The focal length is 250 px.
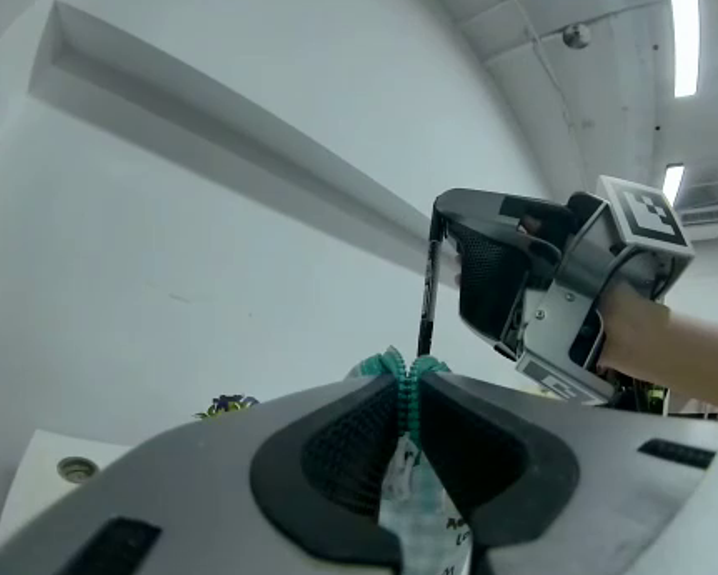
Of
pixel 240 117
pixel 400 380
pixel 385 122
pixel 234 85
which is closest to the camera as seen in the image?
pixel 400 380

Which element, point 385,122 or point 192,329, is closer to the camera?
point 192,329

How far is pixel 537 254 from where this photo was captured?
14.1cm

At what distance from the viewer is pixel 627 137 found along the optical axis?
1.507 metres

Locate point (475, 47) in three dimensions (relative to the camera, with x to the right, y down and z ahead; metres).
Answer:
(0.804, -1.795, 1.241)

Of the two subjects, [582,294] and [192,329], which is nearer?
[582,294]

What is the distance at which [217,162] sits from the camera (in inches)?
22.51

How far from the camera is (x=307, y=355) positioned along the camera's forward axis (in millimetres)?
747

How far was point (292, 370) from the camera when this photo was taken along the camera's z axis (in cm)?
71.8

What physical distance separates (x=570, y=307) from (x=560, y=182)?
11.723 ft

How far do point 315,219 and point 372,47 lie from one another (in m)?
0.668

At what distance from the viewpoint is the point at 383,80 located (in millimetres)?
708

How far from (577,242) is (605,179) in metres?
0.069

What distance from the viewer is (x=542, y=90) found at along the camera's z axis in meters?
1.360

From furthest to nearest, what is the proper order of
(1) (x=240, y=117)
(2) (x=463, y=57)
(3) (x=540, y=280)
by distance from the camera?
(2) (x=463, y=57), (1) (x=240, y=117), (3) (x=540, y=280)

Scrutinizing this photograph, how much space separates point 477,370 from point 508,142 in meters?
1.733

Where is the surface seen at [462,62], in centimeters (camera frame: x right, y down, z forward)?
(59.7, -141.0, 111.4)

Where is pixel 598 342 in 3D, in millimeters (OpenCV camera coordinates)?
(147, 41, 115)

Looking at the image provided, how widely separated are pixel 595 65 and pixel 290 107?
2612 millimetres

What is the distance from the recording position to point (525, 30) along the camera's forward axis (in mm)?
953

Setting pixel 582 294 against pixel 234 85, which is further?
pixel 234 85

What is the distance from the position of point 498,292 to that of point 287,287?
61.6cm

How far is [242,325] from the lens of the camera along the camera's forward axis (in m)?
0.637
